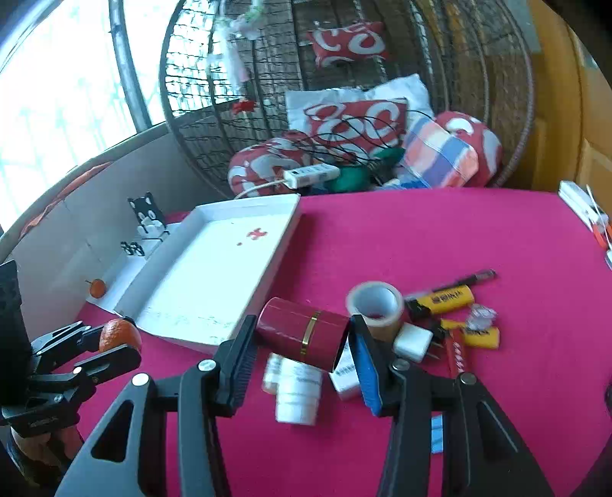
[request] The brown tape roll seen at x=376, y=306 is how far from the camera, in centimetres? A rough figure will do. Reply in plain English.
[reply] Measured from the camera, the brown tape roll seen at x=376, y=306 is 21 cm away.
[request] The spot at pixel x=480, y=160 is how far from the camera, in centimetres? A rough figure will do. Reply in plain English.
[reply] Measured from the camera, the spot at pixel x=480, y=160 is 33 cm away.
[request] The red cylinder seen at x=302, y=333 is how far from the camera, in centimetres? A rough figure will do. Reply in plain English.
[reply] Measured from the camera, the red cylinder seen at x=302, y=333 is 10 cm away.
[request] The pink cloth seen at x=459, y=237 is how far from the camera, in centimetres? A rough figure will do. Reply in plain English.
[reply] Measured from the camera, the pink cloth seen at x=459, y=237 is 29 cm away.
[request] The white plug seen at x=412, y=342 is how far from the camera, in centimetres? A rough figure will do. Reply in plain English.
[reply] Measured from the camera, the white plug seen at x=412, y=342 is 18 cm away.
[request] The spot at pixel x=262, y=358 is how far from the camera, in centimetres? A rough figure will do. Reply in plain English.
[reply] Measured from the camera, the spot at pixel x=262, y=358 is 23 cm away.
